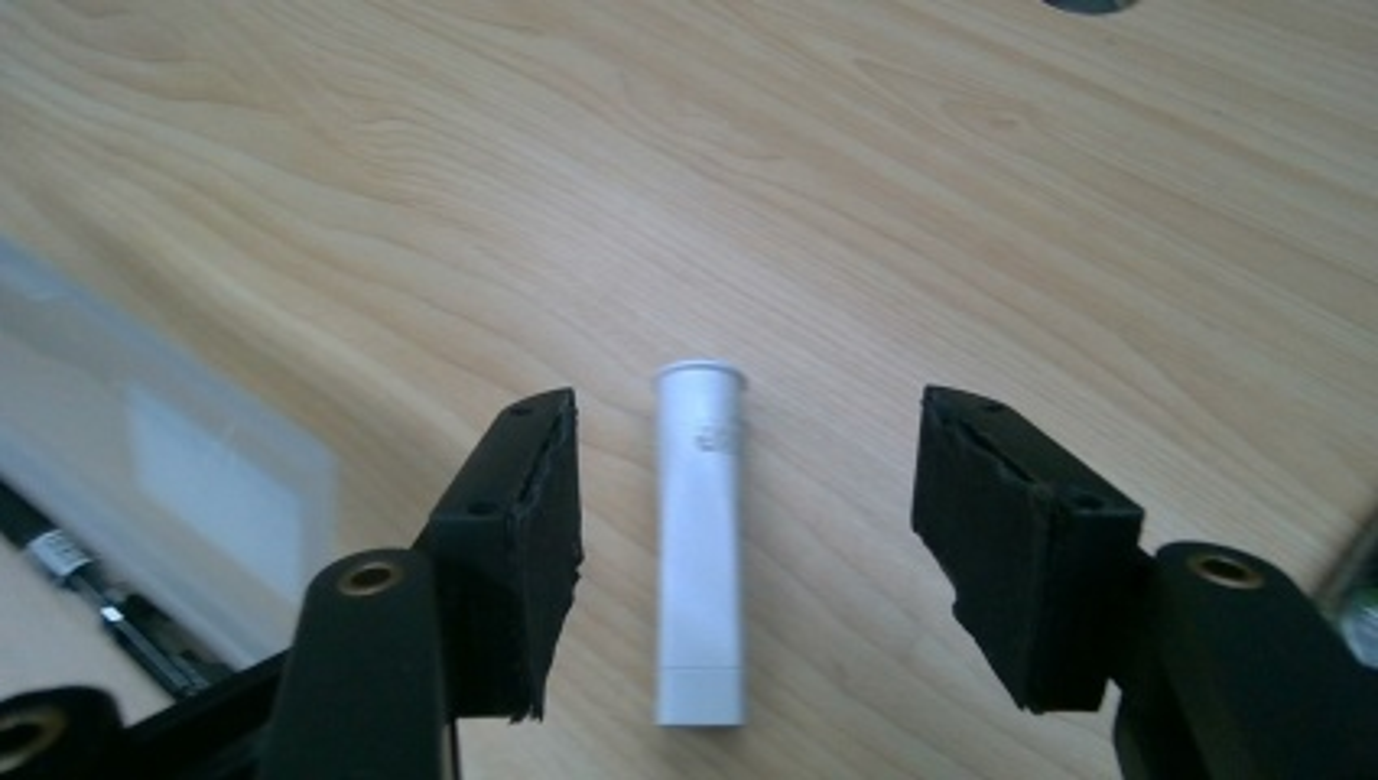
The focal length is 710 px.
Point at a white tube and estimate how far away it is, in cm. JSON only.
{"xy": [700, 563], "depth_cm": 16.6}
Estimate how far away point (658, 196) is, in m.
0.246
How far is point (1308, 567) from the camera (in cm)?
18.0
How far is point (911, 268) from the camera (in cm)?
22.8
